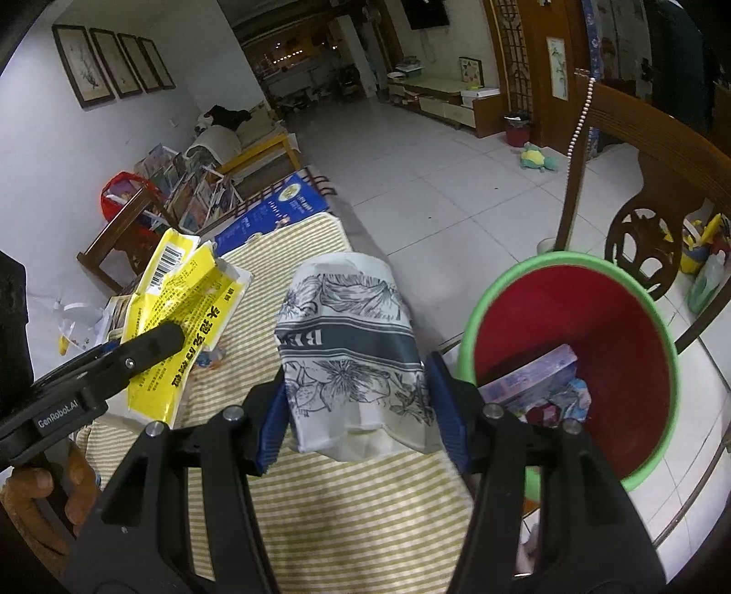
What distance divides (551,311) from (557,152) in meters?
2.149

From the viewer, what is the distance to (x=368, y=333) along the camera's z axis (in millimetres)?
103

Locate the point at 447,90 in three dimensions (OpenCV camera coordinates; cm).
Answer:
(78.4, -183.7, 207.6)

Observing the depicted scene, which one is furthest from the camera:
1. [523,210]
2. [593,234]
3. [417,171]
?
[417,171]

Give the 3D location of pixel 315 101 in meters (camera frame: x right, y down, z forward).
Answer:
(-0.983, -3.780, 4.791)

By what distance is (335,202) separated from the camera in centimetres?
53.4

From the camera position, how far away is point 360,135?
274.5 centimetres

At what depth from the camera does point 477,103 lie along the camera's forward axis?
1810 mm

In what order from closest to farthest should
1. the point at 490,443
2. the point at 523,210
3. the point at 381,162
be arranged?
1. the point at 490,443
2. the point at 523,210
3. the point at 381,162

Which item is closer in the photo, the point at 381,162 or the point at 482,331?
the point at 482,331

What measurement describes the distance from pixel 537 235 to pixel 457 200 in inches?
21.24

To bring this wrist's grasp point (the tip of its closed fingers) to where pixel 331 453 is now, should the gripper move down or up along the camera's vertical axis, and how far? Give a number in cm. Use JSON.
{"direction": "down", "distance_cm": 2.3}

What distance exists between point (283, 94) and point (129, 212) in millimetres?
5116

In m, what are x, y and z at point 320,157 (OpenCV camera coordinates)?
(-0.436, -1.322, 2.644)

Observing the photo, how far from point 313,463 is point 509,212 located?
1.558m

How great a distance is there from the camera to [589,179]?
1.349 meters

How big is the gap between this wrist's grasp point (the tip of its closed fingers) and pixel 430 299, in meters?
1.115

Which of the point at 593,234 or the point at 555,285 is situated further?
the point at 593,234

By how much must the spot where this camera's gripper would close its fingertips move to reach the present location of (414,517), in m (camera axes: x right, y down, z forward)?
(0.043, 0.159, 0.047)

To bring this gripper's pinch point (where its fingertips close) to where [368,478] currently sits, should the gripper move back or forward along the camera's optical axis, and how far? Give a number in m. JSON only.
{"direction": "forward", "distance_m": 0.085}

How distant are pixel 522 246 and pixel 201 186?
1817 millimetres

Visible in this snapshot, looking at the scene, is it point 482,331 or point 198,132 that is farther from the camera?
point 198,132

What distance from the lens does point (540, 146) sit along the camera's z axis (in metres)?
1.699

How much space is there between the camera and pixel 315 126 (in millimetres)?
3571

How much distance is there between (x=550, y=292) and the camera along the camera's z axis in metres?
0.257

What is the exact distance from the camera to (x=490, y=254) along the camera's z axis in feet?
4.110

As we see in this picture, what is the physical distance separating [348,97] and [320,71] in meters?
1.073
